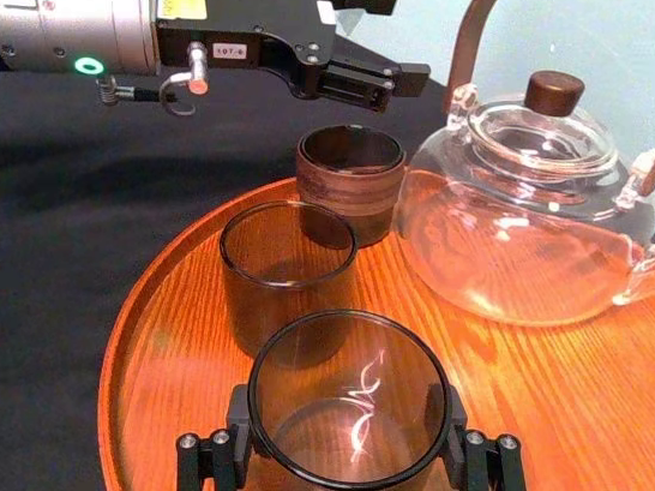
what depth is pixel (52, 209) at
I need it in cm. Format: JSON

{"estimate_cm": 35.6}

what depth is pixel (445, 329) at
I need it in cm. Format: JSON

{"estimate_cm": 26.7}

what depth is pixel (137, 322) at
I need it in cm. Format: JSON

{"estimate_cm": 26.4}

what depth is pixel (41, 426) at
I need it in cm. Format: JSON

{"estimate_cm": 21.8}

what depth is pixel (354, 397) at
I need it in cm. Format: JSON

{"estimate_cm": 19.8}

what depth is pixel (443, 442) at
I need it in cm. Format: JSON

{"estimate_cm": 15.5}

